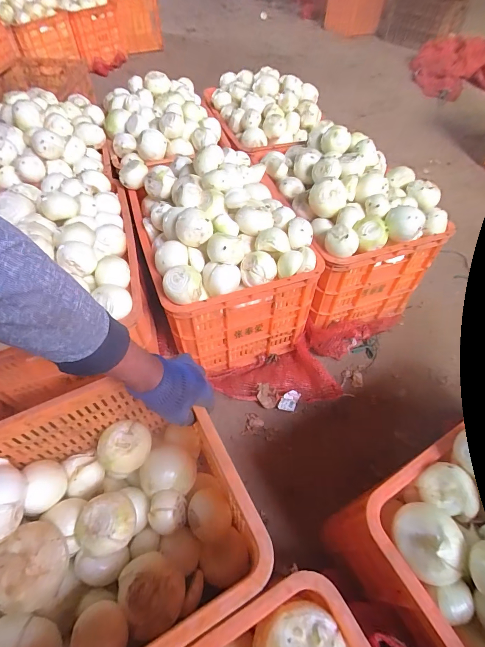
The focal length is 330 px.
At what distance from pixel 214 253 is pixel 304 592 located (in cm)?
55.0

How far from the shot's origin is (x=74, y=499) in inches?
23.31

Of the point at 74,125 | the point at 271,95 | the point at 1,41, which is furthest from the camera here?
the point at 1,41

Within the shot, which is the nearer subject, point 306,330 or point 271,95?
point 306,330

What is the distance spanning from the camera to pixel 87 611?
48.6 centimetres

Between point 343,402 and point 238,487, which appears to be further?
point 343,402

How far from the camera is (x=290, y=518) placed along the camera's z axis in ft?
2.31

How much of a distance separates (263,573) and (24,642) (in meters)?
0.36

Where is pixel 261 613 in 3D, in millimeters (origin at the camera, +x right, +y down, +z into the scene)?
(22, 330, 379)

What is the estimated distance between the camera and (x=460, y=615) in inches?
15.31

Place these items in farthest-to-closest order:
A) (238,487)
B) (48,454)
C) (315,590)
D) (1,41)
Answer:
(1,41) > (48,454) > (238,487) > (315,590)

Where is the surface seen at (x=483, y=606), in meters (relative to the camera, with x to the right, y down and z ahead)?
(0.279, 0.328, 0.385)

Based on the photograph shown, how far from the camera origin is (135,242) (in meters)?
0.79

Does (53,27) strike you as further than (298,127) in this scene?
Yes

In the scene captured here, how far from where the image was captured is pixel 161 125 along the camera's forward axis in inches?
38.73

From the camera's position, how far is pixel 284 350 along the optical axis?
0.93 metres

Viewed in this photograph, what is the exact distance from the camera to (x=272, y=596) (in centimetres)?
38.8

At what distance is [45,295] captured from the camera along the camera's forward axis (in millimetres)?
306

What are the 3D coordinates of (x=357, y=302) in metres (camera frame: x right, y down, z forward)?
(0.309, -0.056, 0.893)

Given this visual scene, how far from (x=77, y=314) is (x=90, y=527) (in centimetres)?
38.8

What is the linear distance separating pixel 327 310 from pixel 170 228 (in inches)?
17.46

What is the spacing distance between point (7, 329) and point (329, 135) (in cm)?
90.6

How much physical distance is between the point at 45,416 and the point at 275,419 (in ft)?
1.65
